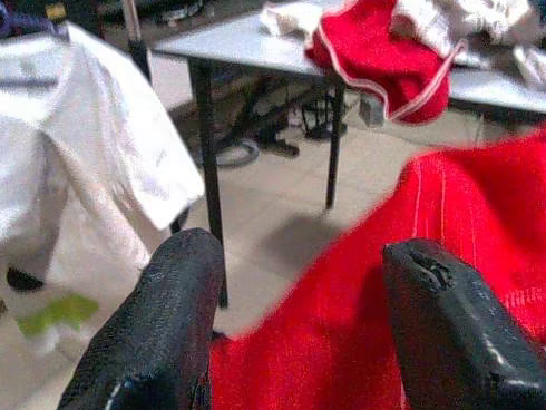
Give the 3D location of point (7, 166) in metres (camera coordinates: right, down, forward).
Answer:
(-0.295, -0.043, 0.492)

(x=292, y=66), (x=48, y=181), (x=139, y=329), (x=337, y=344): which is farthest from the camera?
(x=292, y=66)

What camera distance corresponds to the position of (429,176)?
0.121 metres

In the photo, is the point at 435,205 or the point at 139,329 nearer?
the point at 139,329

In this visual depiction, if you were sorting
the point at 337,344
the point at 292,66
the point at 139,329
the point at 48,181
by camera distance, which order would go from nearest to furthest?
the point at 139,329 < the point at 337,344 < the point at 48,181 < the point at 292,66

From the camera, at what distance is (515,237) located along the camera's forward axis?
117 mm

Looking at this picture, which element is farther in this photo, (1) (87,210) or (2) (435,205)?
(1) (87,210)

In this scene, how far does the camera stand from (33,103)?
600 mm

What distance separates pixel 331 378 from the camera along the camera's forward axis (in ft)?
0.344

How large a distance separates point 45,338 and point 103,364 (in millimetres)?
901

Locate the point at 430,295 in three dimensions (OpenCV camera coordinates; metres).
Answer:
(0.026, 0.015, 0.074)

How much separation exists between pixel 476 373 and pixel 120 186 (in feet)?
2.035

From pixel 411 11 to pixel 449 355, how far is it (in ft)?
2.036

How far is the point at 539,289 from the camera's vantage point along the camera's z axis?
110mm

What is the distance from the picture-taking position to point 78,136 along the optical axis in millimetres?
615

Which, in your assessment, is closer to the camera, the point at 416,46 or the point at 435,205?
the point at 435,205

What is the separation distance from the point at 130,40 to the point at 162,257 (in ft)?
2.458

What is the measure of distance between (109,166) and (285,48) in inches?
14.21

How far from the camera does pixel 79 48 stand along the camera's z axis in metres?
0.580

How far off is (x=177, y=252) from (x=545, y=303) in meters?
0.088

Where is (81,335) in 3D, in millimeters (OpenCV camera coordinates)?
(-383, 263, 881)

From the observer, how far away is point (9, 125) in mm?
485

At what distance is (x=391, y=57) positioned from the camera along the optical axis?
0.595 m
